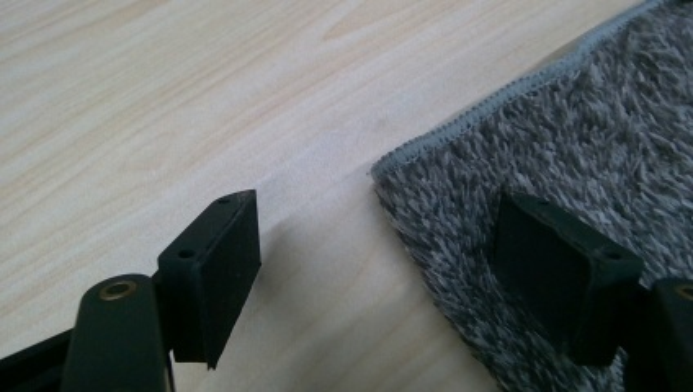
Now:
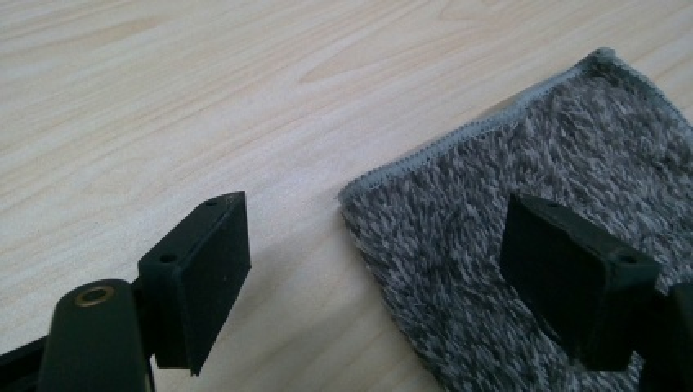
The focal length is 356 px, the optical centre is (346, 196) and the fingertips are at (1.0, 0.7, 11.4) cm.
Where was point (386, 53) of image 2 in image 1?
out of view
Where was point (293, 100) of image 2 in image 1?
[317, 59]
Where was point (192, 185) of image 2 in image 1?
[219, 156]
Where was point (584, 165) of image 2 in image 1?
[669, 116]
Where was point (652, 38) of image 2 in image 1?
out of view
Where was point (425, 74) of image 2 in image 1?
[463, 15]
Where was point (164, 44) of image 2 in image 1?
[183, 16]
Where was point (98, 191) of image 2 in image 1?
[133, 169]
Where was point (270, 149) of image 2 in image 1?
[296, 113]
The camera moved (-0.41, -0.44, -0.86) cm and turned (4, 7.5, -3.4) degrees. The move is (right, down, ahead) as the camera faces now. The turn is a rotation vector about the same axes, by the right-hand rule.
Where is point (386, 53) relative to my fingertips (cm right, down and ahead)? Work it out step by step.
In image 1: out of view, so can't triangulate
Estimated depth ≈ 15.2 cm
Right of the camera = (x − centre x) × depth / focal length = (386 − 346) × 15.2 / 356 = 1.7 cm
Down from the camera = (y − centre y) × depth / focal length = (53 − 196) × 15.2 / 356 = -6.1 cm
From the fingertips = (right, down, depth) − fingertips = (1.7, -6.1, 15.2) − (1.0, 0.7, 11.4) = (0.7, -6.8, 3.8) cm
Between the fingers? no
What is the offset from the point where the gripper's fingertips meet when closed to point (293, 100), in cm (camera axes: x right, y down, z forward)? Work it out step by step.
In image 1: (317, 59)
Lens distortion: small
Without the rotation = (317, 59) rotated by (-4, -7.5, 3.4) degrees = (278, 82)
Shift in y = 82 − 100 = -18 px
Pixels from centre = 82 − 196 = -114 px
Depth = (focal length × move down − pixels from centre × move ahead) / shift = (356 × (-0.44) − (-114) × (-0.86)) / (-18) = (-156.64 − 98.04) / (-18) = -254.68 / (-18) = 14.1 cm
Right of the camera = (x − centre x) × depth / focal length = (293 − 346) × 14.1 / 356 = -2.1 cm
Down from the camera = (y − centre y) × depth / focal length = (100 − 196) × 14.1 / 356 = -3.8 cm
From the fingertips = (right, down, depth) − fingertips = (-2.1, -3.8, 14.1) − (1.0, 0.7, 11.4) = (-3.1, -4.5, 2.7) cm
Between the fingers? no
